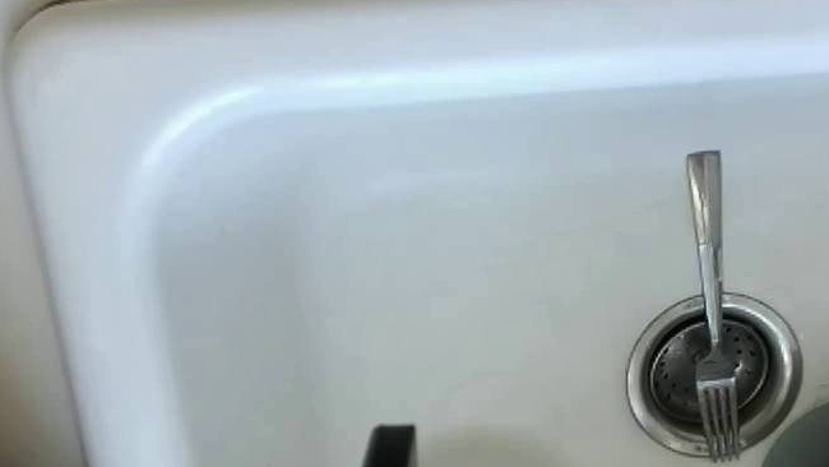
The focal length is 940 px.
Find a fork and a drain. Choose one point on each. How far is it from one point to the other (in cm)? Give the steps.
Fork: at (718, 365), depth ≈ 58.9 cm
Drain: at (672, 343), depth ≈ 58.3 cm
Offset across the image ≈ 3.3 cm
Depth offset = 58.9 - 58.3 = 0.6 cm
Straight-line distance = sqrt(offset across the image^2 + depth offset^2) = sqrt(3.3^2 + 0.6^2) = 3.4 cm
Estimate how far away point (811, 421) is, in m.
0.586
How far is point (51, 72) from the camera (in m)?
0.357
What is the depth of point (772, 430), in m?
0.600
